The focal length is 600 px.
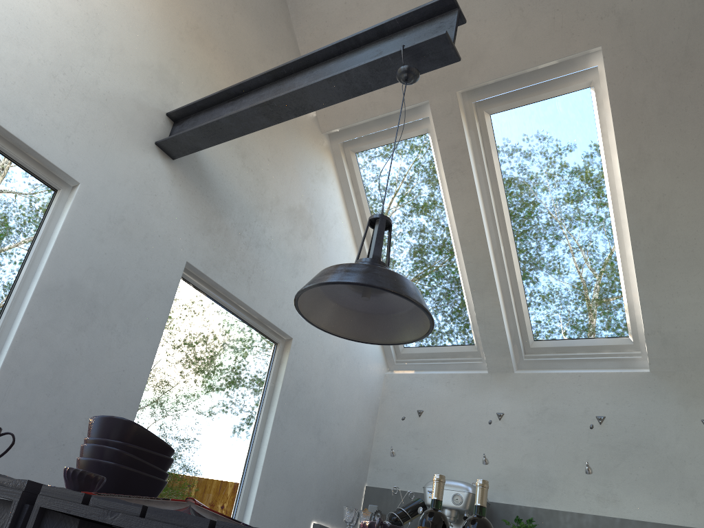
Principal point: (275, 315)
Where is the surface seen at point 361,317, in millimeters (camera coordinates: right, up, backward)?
(280, -9, -2018)

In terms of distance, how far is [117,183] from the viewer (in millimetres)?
2874

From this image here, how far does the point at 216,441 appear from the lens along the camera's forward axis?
3.36m

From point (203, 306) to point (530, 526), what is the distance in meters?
2.24

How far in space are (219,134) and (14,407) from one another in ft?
5.06

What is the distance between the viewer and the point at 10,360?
2405 millimetres

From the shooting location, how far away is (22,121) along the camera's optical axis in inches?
99.3

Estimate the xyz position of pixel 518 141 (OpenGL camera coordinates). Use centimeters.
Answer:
(150, 108, -373)

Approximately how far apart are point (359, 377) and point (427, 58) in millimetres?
2632

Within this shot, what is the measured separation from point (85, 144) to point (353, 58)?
49.6 inches

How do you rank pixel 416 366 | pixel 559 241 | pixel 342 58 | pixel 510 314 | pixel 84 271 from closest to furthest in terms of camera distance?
pixel 342 58 → pixel 84 271 → pixel 559 241 → pixel 510 314 → pixel 416 366

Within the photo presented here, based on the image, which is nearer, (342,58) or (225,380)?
(342,58)

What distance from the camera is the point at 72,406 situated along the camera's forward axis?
8.54ft

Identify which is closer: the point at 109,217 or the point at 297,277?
the point at 109,217

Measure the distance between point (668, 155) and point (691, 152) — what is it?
0.10 metres

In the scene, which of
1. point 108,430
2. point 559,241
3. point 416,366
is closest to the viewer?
point 108,430

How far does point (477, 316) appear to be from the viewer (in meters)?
4.11

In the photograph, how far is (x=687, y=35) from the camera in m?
2.95

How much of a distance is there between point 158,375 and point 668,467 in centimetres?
284

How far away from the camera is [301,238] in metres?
4.01

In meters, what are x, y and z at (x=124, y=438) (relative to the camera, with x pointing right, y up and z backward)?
(-0.36, -0.29, -1.42)

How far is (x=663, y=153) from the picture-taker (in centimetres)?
318

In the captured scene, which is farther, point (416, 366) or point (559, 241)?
point (416, 366)
